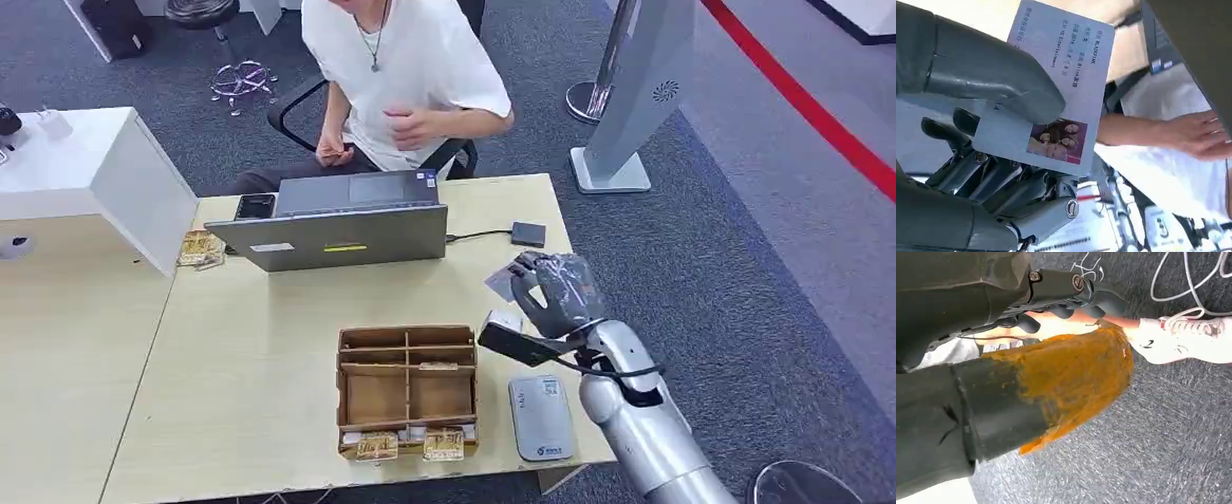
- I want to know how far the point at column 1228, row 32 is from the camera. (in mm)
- 235 mm
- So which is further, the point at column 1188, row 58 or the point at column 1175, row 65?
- the point at column 1175, row 65
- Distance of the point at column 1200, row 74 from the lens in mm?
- 228 mm
